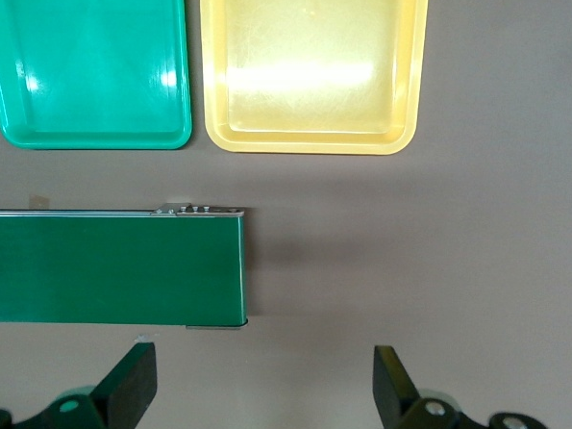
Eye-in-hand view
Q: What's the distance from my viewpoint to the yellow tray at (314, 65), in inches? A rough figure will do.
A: It's about 19 inches away.
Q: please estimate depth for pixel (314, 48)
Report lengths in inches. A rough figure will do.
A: I'd say 19 inches.
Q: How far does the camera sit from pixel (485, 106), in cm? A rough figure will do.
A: Maybe 48 centimetres.
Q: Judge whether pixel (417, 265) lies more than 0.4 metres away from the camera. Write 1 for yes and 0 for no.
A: 1
